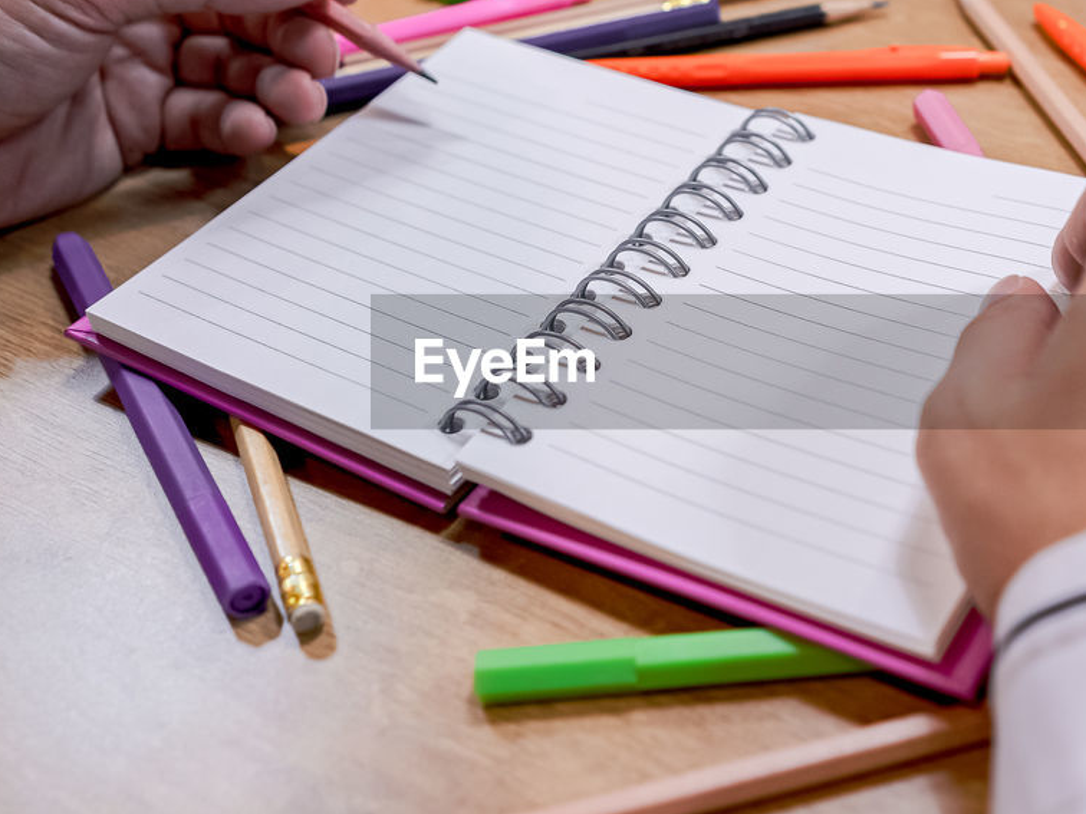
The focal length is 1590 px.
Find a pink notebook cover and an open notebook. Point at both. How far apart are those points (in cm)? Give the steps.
Pink notebook cover: pixel (588, 547), depth ≈ 29.8 cm
Open notebook: pixel (704, 355), depth ≈ 32.7 cm
Difference in the image plane ≈ 4.3 cm
Depth difference = 32.7 − 29.8 = 2.9 cm
Straight-line distance = √(difference in the image plane² + depth difference²) = √(4.3² + 2.9²) = 5.2 cm
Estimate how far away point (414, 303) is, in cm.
34.6
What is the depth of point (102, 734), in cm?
28.3
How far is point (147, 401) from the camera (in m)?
0.334
